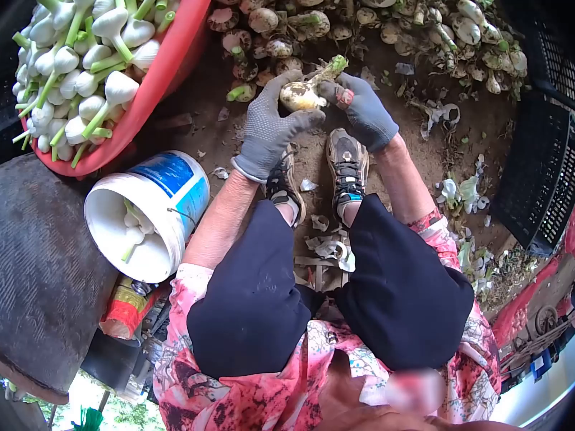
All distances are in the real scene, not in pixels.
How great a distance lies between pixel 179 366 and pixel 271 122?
0.289 meters

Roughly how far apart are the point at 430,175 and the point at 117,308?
96.9 cm

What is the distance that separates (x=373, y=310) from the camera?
0.178 m

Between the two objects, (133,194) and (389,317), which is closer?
(389,317)

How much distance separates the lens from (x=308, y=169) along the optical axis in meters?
0.538

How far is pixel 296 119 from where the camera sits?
0.248 m

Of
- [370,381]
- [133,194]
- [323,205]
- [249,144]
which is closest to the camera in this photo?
[370,381]

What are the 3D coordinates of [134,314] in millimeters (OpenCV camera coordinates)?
(-457, 297, 499)

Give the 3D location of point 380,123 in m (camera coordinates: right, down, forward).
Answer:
(0.119, -0.118, 0.247)

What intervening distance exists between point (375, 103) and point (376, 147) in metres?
0.061

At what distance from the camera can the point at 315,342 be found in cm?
19.8

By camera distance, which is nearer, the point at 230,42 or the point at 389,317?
the point at 389,317

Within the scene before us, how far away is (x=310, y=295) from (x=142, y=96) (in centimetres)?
49.7

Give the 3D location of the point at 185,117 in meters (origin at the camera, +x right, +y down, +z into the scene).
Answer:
(-0.242, -0.240, 0.457)

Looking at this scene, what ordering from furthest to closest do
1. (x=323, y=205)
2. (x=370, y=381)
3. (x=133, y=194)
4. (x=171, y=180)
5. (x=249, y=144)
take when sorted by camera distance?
(x=323, y=205)
(x=171, y=180)
(x=133, y=194)
(x=249, y=144)
(x=370, y=381)

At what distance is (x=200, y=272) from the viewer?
305 mm

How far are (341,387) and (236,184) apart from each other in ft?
0.881

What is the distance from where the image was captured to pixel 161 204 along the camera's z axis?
357 millimetres

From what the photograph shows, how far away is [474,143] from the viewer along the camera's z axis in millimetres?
422

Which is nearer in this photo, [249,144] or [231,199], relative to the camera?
[249,144]

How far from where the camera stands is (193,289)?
25.6cm

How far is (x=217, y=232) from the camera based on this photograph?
30.6 cm

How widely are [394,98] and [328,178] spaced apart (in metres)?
0.264
